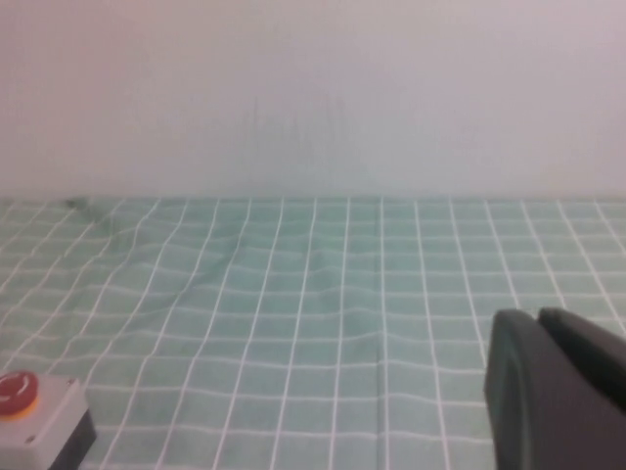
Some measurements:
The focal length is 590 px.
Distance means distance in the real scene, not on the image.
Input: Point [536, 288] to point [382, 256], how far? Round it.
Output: Approximately 18cm.
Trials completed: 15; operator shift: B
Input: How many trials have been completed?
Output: A total of 15 trials have been completed.
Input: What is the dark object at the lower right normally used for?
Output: Gripping and holding objects
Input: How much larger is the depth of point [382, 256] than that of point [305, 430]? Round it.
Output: Approximately 23cm.
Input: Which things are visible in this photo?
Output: Green gridded cloth, pale wall, light box with round red top, dark gripper fingers
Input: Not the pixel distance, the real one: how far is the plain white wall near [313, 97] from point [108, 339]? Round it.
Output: Approximately 40cm.
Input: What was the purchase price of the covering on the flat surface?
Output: The purchase price cannot be determined from the photo.
